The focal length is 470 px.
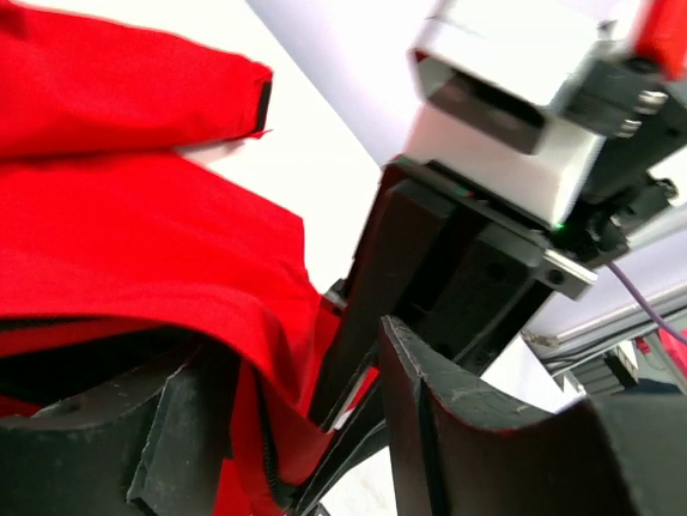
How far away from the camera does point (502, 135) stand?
143 mm

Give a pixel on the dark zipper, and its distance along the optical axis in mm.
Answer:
(269,460), 156 mm

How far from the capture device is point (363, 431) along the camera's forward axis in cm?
16.3

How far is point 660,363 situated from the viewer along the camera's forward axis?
125.3cm

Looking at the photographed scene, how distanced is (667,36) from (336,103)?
0.709m

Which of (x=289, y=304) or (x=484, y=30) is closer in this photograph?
(x=484, y=30)

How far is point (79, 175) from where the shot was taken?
0.988ft

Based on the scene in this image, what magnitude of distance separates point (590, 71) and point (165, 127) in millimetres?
332

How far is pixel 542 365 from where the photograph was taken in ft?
2.597

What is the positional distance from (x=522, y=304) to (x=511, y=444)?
0.141m

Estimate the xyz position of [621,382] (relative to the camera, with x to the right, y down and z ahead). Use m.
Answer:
(0.583, 0.261, 0.992)

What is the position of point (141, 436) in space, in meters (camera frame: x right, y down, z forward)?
(-0.031, 0.028, 0.071)

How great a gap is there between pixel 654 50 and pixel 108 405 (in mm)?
143

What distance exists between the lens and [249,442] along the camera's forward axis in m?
0.152

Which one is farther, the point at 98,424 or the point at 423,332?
the point at 423,332

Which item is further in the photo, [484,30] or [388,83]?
[388,83]

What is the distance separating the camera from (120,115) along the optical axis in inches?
13.05

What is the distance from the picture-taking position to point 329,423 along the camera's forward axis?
0.164 meters
